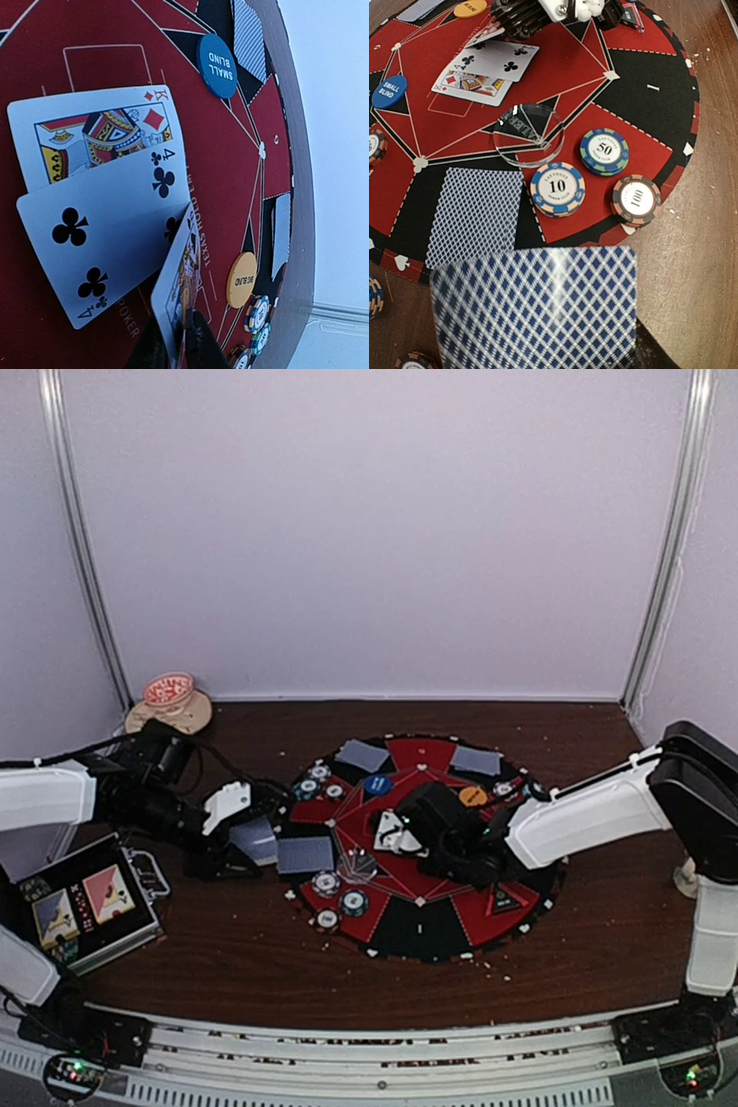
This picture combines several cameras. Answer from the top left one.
Input: Is the gripper going to be short of the blue button located at (217, 64) even after moving 5.5 cm in the direction it points? Answer in JSON.
Output: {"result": true}
Input: Is the gripper going to be short of the face-up cards located at (100, 231) even after moving 4.1 cm in the direction it points? Answer in JSON.
Output: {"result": false}
Input: In the image from the wrist camera, what shift lines the gripper up on the face-up cards located at (100, 231) in centimeters? Answer in JSON. Use signs: + is right and down.
Output: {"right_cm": -3.1, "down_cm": -2.8}
Input: Gripper needs to go left or right to reach the blue button located at (217, 64)? Answer in JSON.
Output: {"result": "right"}
Input: Based on the wrist camera, what up or down move of the end effector aligns it with the blue button located at (217, 64) in centimeters? Answer in JSON. Positive means down.
Output: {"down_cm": -9.5}
